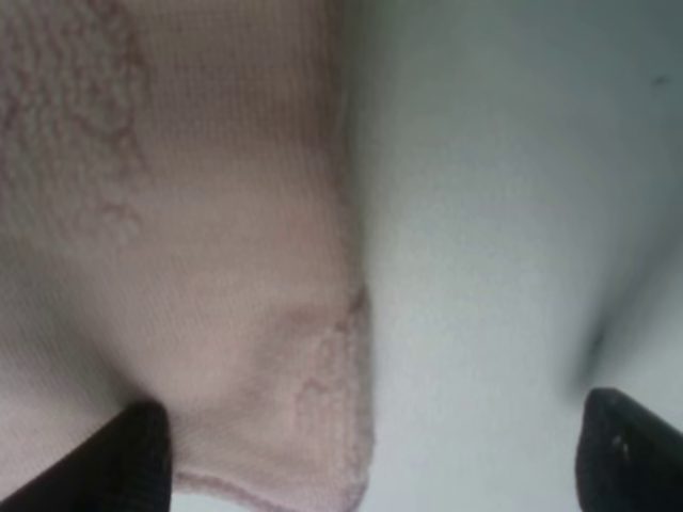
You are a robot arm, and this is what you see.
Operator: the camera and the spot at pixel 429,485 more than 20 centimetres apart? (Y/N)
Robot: N
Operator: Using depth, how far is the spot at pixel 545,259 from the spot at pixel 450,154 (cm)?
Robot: About 2.8 centimetres.
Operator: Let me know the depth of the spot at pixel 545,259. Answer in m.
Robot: 0.115 metres, roughly.
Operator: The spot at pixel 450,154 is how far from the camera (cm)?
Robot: Somewhere near 10.1 centimetres.
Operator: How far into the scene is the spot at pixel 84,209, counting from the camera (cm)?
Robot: Roughly 10.1 centimetres from the viewpoint.
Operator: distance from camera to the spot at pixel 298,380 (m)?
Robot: Close to 0.122 metres.
